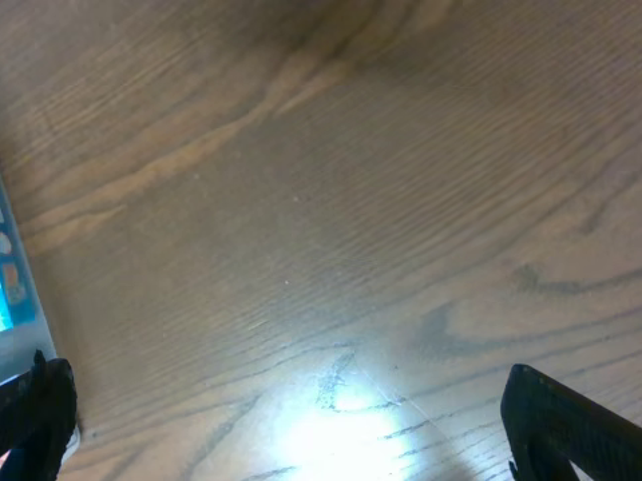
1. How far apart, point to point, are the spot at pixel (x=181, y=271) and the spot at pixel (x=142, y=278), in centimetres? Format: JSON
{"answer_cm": 3.4}
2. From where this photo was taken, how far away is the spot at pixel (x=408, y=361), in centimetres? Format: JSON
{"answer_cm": 32.3}
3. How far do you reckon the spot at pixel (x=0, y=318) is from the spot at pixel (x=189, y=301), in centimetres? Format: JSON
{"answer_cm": 14.7}
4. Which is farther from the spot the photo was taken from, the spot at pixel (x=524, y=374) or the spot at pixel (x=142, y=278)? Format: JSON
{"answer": "spot at pixel (x=142, y=278)"}
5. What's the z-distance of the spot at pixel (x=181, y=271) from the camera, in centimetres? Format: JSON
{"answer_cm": 33.6}
